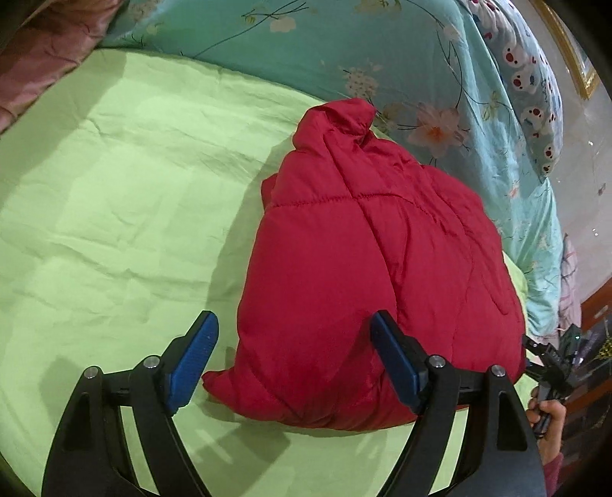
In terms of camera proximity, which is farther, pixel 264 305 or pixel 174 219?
pixel 174 219

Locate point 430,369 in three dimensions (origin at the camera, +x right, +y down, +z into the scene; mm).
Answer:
(48, 42, 66)

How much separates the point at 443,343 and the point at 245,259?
159 millimetres

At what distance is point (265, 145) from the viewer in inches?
9.50

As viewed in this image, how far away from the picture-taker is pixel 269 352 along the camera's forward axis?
0.102m

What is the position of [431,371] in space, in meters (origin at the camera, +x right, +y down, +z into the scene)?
(0.048, 0.042, 0.065)

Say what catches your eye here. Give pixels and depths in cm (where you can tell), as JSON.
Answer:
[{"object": "teal floral quilt", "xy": [344, 50], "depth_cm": 22.5}, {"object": "bear-print pillow", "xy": [532, 88]}, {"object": "light green sheet", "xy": [115, 199], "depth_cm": 14.5}, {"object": "red quilted jacket", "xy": [367, 275], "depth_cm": 12.3}]

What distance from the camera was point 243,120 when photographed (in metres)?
0.241

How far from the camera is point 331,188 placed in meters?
0.146

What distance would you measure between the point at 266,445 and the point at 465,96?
48.0 centimetres

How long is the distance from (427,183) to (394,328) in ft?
0.623

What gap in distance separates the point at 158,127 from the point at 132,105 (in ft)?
0.184

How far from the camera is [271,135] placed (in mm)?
252

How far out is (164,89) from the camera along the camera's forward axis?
0.674ft

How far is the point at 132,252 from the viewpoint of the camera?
139mm

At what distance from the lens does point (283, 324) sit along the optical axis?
10.7 centimetres

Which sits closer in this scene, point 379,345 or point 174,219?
point 379,345

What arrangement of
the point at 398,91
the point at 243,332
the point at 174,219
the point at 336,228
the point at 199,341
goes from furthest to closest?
the point at 398,91
the point at 174,219
the point at 336,228
the point at 243,332
the point at 199,341
